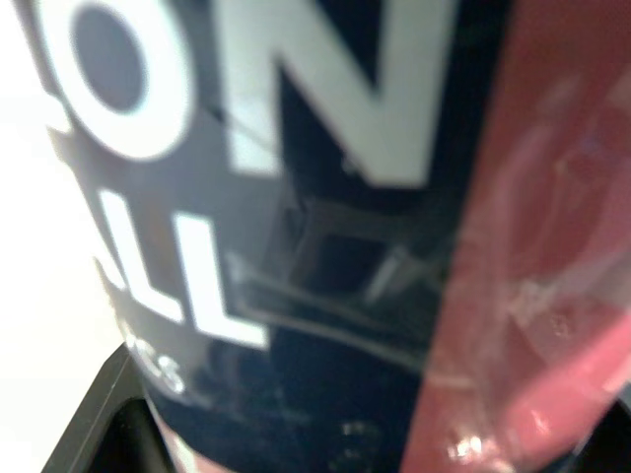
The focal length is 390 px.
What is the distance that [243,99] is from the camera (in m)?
0.036

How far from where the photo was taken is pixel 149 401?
0.062m

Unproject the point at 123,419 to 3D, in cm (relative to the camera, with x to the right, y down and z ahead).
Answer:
(-3.2, 3.0, 6.3)

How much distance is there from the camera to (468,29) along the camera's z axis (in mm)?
33

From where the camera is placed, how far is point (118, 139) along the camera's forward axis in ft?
0.131

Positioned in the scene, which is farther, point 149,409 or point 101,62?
point 149,409

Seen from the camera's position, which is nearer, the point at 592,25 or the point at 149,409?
the point at 592,25

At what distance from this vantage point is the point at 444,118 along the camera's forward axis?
3.5 cm

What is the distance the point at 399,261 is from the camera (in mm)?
41

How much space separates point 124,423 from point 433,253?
0.057 m

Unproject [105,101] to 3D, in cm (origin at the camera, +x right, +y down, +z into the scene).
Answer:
(-2.1, -1.4, 3.9)

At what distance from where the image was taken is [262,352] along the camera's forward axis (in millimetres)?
46

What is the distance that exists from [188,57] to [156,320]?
0.106ft

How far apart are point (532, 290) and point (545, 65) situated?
0.025 m

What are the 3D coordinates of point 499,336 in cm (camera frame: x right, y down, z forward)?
(2.2, 1.2, 4.7)

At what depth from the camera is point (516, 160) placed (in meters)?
0.038

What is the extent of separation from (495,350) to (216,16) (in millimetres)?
47

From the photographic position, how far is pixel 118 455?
0.063 meters

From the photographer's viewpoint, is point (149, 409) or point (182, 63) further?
point (149, 409)
